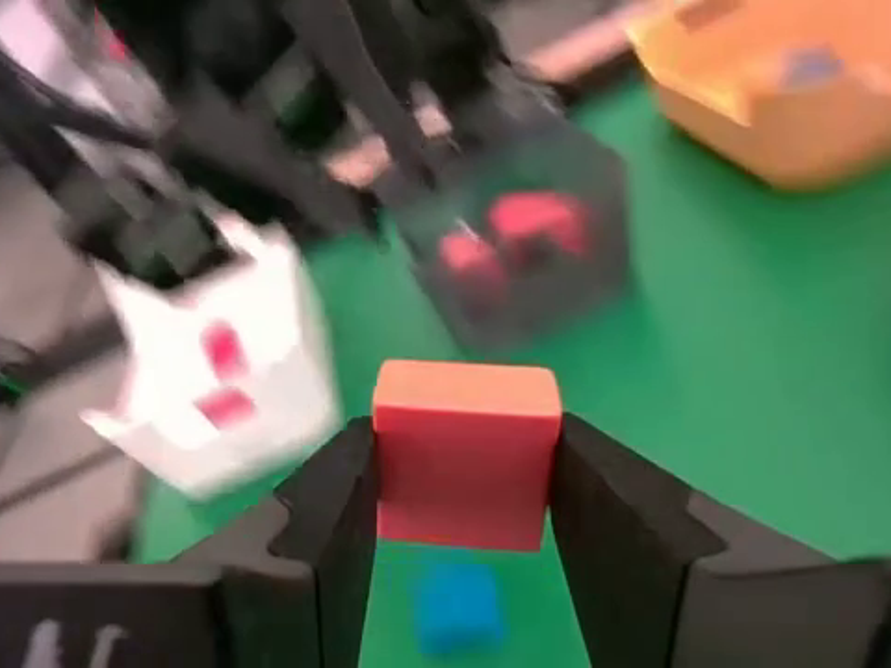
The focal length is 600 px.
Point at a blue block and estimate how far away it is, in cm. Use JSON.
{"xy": [459, 618], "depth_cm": 24.2}
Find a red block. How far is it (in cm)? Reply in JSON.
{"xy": [468, 416], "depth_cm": 8.9}
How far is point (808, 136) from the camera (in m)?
0.33
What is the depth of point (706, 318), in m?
0.32
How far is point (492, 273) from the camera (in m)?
0.33
